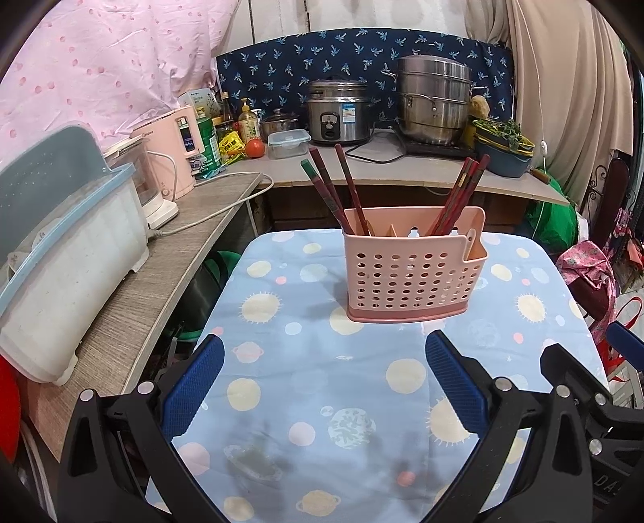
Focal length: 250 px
Q1. Calculate the distance from pixel (366, 57) to the bench seen at (305, 362).
[A] 229.5 cm
[B] 115.7 cm
A1. B

Q2. what is distance between pixel (227, 404) and pixel (476, 313)
[A] 37.1 cm
[B] 54.9 cm
A2. A

Q3. What's the camera depth reading for pixel (387, 283)?
[A] 14.8 cm
[B] 28.7 cm
A3. B

